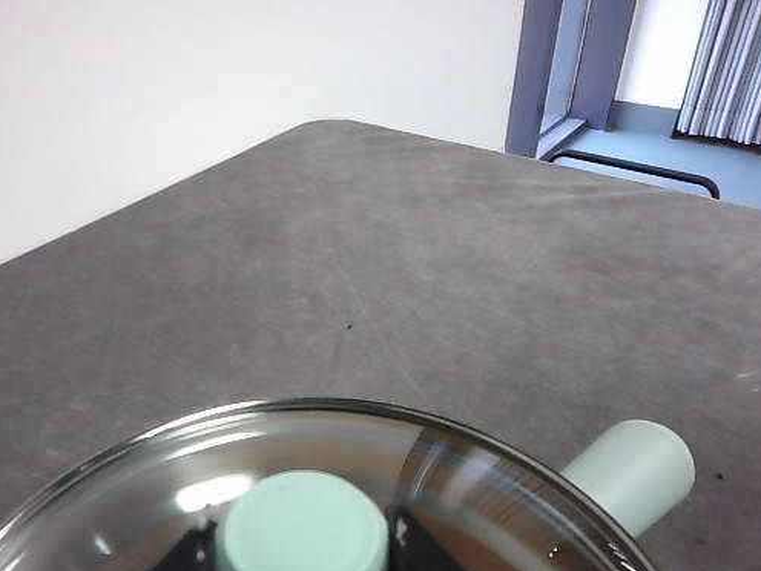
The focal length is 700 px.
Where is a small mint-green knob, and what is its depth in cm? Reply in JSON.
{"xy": [303, 537], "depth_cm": 11.1}
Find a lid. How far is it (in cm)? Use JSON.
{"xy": [542, 548], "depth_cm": 16.9}
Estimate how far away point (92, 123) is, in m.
0.607
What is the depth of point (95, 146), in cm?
61.8
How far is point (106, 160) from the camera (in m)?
0.633
